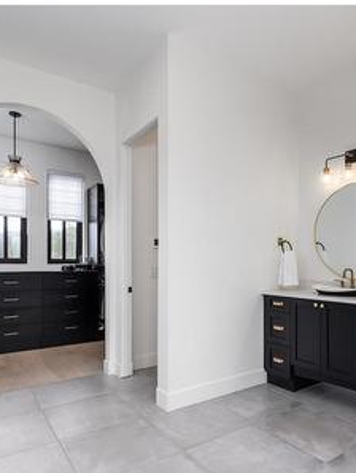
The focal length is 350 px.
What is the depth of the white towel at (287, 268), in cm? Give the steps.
Edge pixels: (288, 249), (288, 287)
Physical span ≈ 37.4 cm
Span in pixels = 287 − 249 = 38 px
Distance = focal length × physical span ÷ span in pixels = 350 × 37.4 ÷ 38 = 344.5 cm
